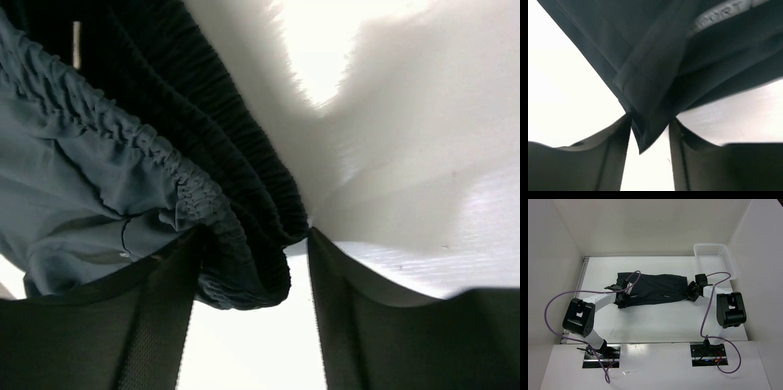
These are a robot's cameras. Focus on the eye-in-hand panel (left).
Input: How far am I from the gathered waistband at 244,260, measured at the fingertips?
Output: 0.7 inches
